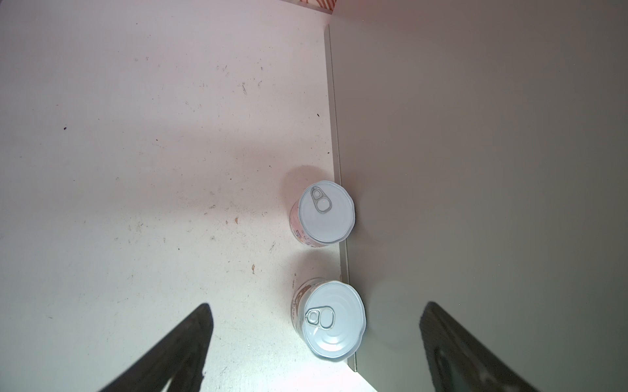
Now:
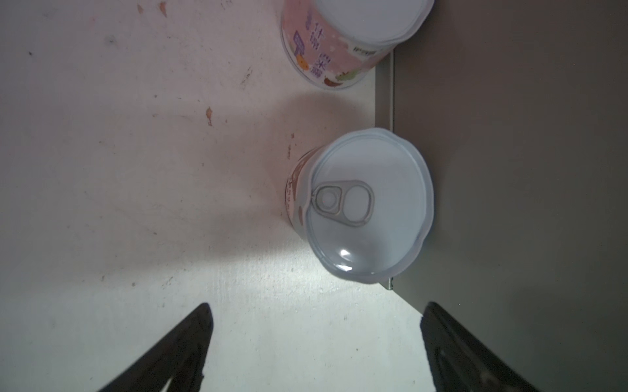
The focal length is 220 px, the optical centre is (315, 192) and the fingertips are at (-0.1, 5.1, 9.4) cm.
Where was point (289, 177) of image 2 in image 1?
[293, 300]
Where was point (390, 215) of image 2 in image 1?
[344, 322]
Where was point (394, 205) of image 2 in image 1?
[346, 317]
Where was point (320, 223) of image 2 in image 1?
[309, 328]
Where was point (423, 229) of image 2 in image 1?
[362, 329]
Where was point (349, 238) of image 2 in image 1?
[324, 336]
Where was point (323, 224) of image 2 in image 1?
[310, 329]
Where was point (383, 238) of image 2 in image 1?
[342, 335]
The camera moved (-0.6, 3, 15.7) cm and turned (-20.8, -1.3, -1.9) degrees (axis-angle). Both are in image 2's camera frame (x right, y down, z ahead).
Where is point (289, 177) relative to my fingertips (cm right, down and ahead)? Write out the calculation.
In image 1: (293, 300)
Lens distortion: small, but non-square pixels can throw off triangulation
Depth by eye ≈ 15.7 cm
Right of the camera = (x − centre x) × depth / focal length = (289 − 315) × 15.7 / 220 = -1.9 cm
Down from the camera = (y − centre y) × depth / focal length = (177 − 192) × 15.7 / 220 = -1.1 cm
From the fingertips = (right, down, depth) − fingertips = (-1.9, -1.1, 15.7) − (-0.1, 5.1, 9.4) = (-1.8, -6.2, 6.3) cm
Is that point where the fingertips would close? no
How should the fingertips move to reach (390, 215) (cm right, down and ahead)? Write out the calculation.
In image 1: (344, 322)
Lens distortion: small
Corrected for the turn = (344, 322) rotated by (20.8, 1.3, 1.9) degrees = (343, 231)
Parallax in x = 343 − 390 = -47 px
Pixels from centre = 343 − 315 = 28 px
Depth = (focal length × move right − pixels from centre × move ahead) / parallax = (220 × (-0.6) − 28 × 15.7) / (-47) = (-132 − 439.6) / (-47) = -571.6 / (-47) = 12.2 cm
Right of the camera = (x − centre x) × depth / focal length = (390 − 315) × 12.2 / 220 = 4.2 cm
Down from the camera = (y − centre y) × depth / focal length = (215 − 192) × 12.2 / 220 = 1.3 cm
From the fingertips = (right, down, depth) − fingertips = (4.2, 1.3, 12.2) − (-0.1, 5.1, 9.4) = (4.3, -3.8, 2.8) cm
Is that point where the fingertips would close? no
